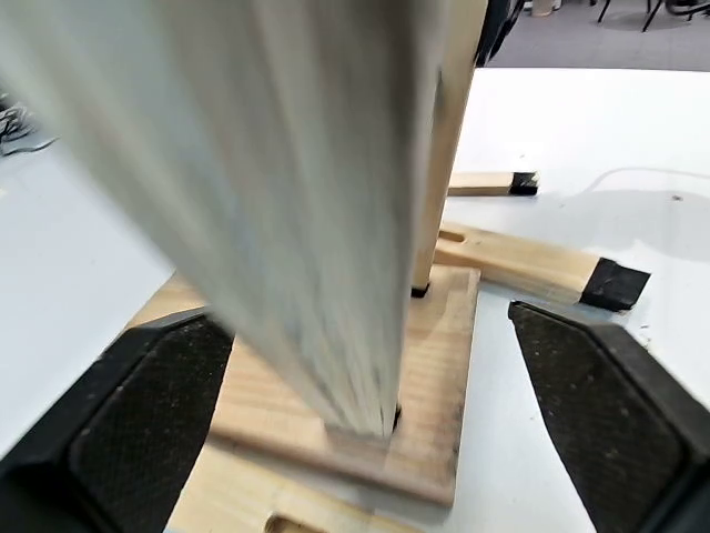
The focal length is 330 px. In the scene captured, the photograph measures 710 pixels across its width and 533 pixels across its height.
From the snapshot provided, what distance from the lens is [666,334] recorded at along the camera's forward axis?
0.203 meters

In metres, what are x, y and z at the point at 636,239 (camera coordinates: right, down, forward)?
(0.209, -0.037, 0.258)

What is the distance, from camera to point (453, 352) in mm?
191

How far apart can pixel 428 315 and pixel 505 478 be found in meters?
0.093

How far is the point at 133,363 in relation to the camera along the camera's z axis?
0.061 meters

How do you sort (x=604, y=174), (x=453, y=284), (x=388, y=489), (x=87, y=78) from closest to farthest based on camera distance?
(x=87, y=78) → (x=388, y=489) → (x=453, y=284) → (x=604, y=174)

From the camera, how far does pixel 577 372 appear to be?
7.0 centimetres

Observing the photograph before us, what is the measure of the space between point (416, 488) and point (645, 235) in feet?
0.840

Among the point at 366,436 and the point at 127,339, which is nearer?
the point at 127,339

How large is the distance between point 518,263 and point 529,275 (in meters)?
0.012

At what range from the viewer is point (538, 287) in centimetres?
22.6

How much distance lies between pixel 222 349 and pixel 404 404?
114mm

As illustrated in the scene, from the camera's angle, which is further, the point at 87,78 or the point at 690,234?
the point at 690,234

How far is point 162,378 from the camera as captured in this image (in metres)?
0.066

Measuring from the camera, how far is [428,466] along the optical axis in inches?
6.13

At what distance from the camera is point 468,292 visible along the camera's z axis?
22.1 centimetres

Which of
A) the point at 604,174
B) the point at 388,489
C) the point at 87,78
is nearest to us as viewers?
the point at 87,78

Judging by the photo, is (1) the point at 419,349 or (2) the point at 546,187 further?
(2) the point at 546,187

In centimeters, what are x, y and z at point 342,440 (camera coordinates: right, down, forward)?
(-1.1, 7.8, 17.1)

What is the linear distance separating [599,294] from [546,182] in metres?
0.153

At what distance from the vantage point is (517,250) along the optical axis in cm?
24.4

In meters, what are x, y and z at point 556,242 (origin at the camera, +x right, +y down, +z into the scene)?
(0.154, -0.036, 0.269)

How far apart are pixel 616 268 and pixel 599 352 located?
201 mm
